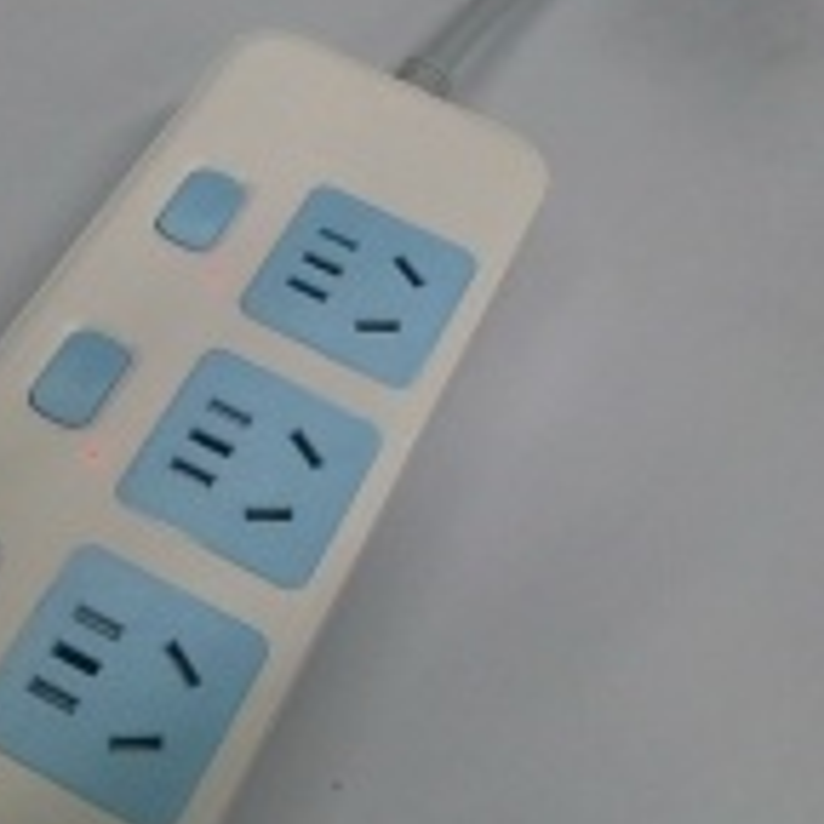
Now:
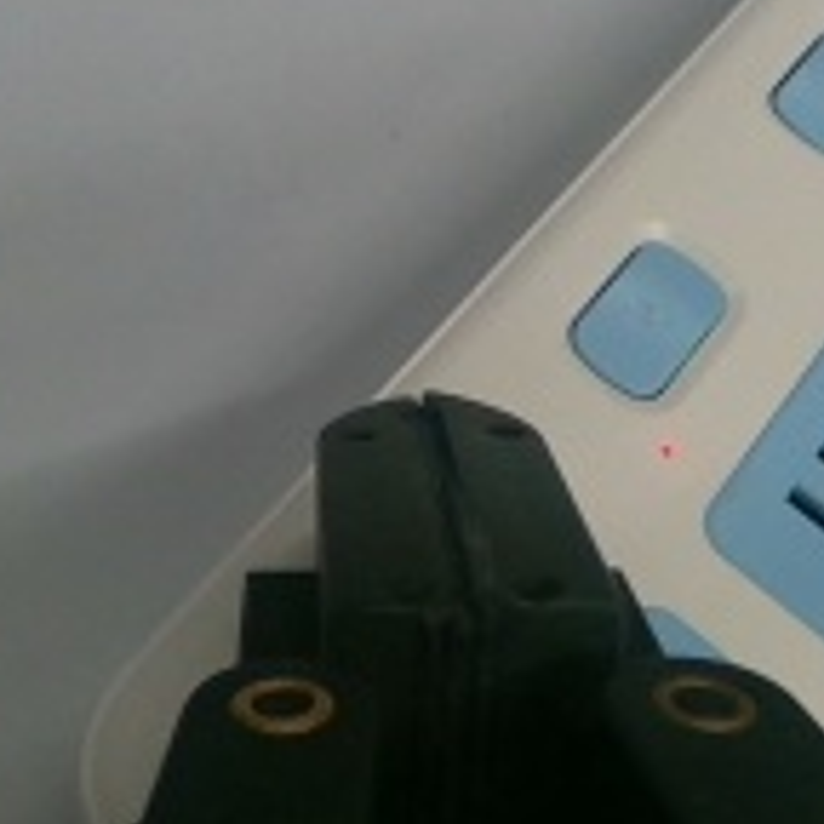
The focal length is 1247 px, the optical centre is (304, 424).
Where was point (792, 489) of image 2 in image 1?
[172, 459]
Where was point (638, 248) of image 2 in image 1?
[71, 336]
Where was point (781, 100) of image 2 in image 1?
[163, 222]
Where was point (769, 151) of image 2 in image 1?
[155, 257]
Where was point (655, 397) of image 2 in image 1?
[84, 423]
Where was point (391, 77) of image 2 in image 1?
out of view
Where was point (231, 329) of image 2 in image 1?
out of view
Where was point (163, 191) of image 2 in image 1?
out of view
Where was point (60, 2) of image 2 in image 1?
out of view
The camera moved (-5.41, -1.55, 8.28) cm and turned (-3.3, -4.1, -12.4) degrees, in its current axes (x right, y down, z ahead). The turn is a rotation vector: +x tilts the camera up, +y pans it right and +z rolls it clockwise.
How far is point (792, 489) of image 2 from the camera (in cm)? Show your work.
In image 1: (172, 459)
Lens distortion: small
Corrected for the turn = (172, 459) rotated by (3.3, 4.1, 12.4) degrees = (264, 368)
Parallax in x = 264 - 792 = -528 px
Pixels from centre = 264 - 304 = -40 px
Depth = (focal length * move right - pixels from centre * move ahead) / parallax = (1247 * (-5.41) - (-40) * 8.28) / (-528) = (-6746.27 - (-331.2)) / (-528) = -6415.07 / (-528) = 12.1 cm
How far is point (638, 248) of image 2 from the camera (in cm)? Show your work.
In image 1: (71, 336)
Lens distortion: small
Corrected for the turn = (71, 336) rotated by (3.3, 4.1, 12.4) degrees = (192, 227)
Parallax in x = 192 - 638 = -446 px
Pixels from centre = 192 - 304 = -112 px
Depth = (focal length * move right - pixels from centre * move ahead) / parallax = (1247 * (-5.41) - (-112) * 8.28) / (-446) = (-6746.27 - (-927.36)) / (-446) = -5818.91 / (-446) = 13.0 cm
